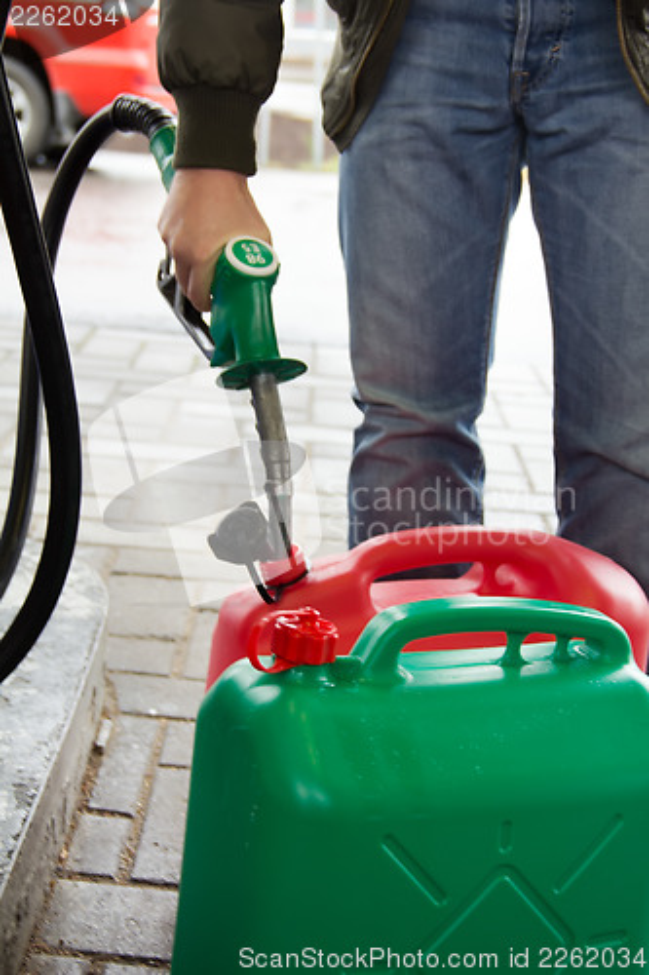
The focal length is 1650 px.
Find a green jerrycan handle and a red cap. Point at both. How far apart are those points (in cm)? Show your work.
Green jerrycan handle: pixel (486, 619), depth ≈ 117.0 cm
Red cap: pixel (297, 640), depth ≈ 114.2 cm
Gap across the image ≈ 13.4 cm
Depth gap = 117.0 - 114.2 = 2.8 cm
Distance = √(gap across the image² + depth gap²) = √(13.4² + 2.8²) = 13.7 cm
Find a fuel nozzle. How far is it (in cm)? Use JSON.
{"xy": [240, 371], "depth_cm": 122.5}
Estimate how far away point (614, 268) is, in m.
1.446
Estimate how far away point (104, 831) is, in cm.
160.3
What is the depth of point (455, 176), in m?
1.478
